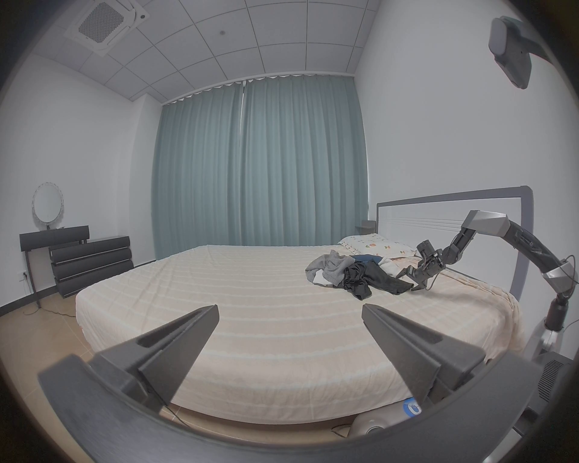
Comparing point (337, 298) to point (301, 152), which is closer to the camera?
point (337, 298)

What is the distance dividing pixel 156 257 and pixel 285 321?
2.838 meters

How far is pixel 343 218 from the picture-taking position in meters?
1.988

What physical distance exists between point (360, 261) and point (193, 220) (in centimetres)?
220.1

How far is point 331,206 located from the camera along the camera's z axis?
1.942 m

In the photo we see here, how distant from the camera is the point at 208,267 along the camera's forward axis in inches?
37.33

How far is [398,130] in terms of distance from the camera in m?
1.074

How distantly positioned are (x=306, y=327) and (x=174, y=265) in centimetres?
102.1

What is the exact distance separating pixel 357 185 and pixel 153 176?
3.180 m

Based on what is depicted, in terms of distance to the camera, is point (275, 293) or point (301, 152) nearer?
point (275, 293)

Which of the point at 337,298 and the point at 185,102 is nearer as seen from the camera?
the point at 337,298

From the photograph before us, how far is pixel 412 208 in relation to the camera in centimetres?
100.6

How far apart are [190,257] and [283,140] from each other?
5.737 feet

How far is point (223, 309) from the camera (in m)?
0.509

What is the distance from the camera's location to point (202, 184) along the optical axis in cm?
200.1

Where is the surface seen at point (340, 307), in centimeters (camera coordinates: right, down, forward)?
(18.9, 27.7, 51.9)

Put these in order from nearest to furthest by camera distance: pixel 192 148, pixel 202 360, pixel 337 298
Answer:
pixel 202 360
pixel 337 298
pixel 192 148

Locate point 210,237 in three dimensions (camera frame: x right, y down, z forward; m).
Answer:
(-1.090, 0.096, 2.066)

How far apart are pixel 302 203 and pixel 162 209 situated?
220.0cm

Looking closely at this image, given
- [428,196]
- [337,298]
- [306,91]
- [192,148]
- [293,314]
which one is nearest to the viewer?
[293,314]

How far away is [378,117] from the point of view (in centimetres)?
136.3

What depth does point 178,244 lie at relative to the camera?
2117mm

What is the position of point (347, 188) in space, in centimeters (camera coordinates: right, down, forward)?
(76.4, -55.0, 192.6)
